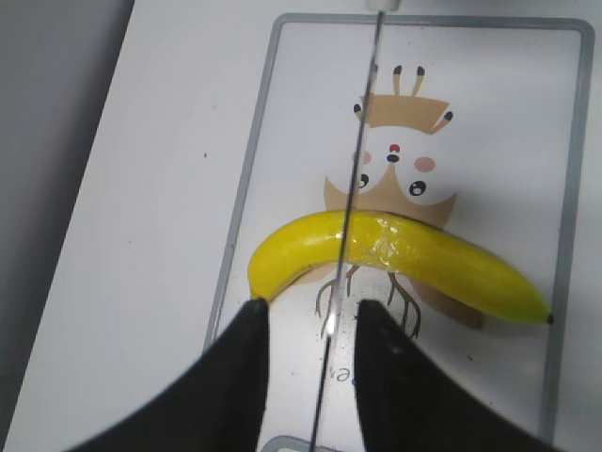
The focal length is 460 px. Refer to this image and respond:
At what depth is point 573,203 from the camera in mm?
283

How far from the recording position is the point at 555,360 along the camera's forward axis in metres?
0.27

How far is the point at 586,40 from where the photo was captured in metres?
0.30

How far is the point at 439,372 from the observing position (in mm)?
85

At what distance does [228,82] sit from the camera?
1.211 feet

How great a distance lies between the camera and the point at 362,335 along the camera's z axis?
0.344 ft

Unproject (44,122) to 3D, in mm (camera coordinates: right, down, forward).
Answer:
(-216, -74, 389)

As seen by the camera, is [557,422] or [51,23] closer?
[557,422]

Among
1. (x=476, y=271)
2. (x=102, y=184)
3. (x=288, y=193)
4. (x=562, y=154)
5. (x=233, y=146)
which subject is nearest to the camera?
(x=476, y=271)

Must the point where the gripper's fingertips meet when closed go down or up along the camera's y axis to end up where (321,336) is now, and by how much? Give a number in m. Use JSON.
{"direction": "down", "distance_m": 0.051}

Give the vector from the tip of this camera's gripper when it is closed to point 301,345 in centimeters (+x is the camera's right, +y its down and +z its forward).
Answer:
(-0.4, 5.8, 19.3)

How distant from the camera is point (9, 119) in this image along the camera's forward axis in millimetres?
363

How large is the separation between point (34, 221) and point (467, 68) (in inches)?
14.30

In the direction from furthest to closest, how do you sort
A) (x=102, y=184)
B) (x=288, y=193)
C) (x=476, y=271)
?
(x=102, y=184) > (x=288, y=193) > (x=476, y=271)

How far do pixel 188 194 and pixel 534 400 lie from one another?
10.71 inches

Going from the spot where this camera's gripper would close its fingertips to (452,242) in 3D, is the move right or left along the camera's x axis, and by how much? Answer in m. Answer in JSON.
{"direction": "right", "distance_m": 0.085}

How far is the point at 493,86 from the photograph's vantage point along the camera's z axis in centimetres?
30.9

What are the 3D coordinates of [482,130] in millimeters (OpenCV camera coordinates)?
(117, -53, 305)

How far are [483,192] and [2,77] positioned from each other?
35.9cm

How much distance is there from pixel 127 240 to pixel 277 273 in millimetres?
144

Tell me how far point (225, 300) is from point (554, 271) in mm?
216

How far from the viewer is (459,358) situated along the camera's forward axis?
285 millimetres

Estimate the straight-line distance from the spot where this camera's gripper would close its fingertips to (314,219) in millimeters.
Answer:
175

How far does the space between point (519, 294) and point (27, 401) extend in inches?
14.77

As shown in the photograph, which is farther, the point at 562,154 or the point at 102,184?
the point at 102,184

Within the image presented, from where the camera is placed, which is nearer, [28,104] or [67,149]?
[28,104]

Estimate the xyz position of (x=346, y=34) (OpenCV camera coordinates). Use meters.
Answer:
(0.032, -0.132, 0.344)
